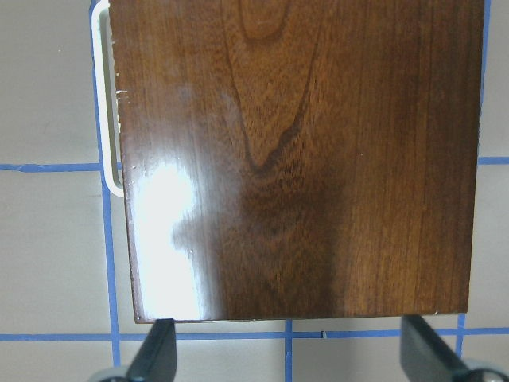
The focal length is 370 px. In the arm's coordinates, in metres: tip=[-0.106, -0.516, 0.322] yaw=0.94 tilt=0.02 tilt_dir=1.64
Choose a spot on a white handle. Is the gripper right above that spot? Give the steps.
White handle: at (99, 12)
Where the gripper would land: (272, 252)
Gap right in the picture ~ -0.137 m
Gap up in the picture ~ 0.194 m
Picture right, in the arm's axes = (cos(yaw), sin(yaw)) = (cos(0.94), sin(0.94)) = (0.590, 0.808)
Picture up, in the arm's axes = (-sin(yaw), cos(yaw)) = (-0.808, 0.590)
Move = gap right * picture right + gap up * picture up = -0.137 * (0.590, 0.808) + 0.194 * (-0.808, 0.590) = (-0.238, 0.004) m
Target = tip + move = (-0.106, -0.516) + (-0.238, 0.004) = (-0.344, -0.512) m
Length of the move = sqrt((-0.238)**2 + 0.004**2) = 0.238 m
Lined up (within 0.02 m)? 0.238 >= 0.02, so no
